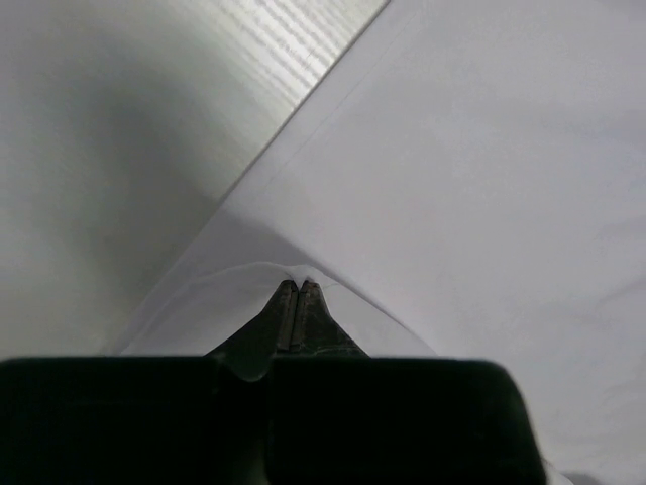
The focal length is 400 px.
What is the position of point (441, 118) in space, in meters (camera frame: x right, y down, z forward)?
(0.058, -0.059, 0.182)

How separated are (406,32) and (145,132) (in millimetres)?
113

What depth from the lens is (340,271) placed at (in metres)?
0.204

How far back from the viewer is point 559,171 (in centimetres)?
21.1

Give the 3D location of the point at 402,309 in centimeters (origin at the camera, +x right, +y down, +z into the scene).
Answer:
(4.9, 3.6, 22.5)

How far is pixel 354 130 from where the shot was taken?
17.5 cm

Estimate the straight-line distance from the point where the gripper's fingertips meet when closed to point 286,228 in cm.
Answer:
4.6

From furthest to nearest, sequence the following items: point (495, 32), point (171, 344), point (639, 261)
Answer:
point (639, 261), point (171, 344), point (495, 32)

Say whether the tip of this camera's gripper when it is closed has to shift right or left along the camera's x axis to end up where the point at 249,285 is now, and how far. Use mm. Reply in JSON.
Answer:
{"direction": "left", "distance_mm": 27}

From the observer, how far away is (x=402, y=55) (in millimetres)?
166

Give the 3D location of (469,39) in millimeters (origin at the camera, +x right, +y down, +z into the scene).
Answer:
(67, -89, 170)

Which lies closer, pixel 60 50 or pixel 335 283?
pixel 60 50

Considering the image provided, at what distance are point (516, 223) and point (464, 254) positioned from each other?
0.033 m

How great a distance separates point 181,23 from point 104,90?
0.124ft

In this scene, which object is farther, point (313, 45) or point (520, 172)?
point (520, 172)

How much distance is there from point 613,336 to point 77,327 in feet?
1.133

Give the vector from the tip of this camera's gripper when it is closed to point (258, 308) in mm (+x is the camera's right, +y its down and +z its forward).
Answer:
(-23, 15, 52)

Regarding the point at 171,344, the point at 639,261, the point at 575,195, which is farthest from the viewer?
the point at 639,261

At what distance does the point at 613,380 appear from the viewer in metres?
0.310

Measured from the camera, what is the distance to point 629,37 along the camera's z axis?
187mm

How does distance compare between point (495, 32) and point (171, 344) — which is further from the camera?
point (171, 344)

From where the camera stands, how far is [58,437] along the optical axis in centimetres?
3.1

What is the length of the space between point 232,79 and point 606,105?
187 mm

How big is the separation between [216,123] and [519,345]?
236 mm

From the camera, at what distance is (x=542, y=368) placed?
281mm

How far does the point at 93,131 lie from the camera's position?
151 millimetres

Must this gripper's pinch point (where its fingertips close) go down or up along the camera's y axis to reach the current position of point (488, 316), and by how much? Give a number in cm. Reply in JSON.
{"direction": "down", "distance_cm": 2.7}
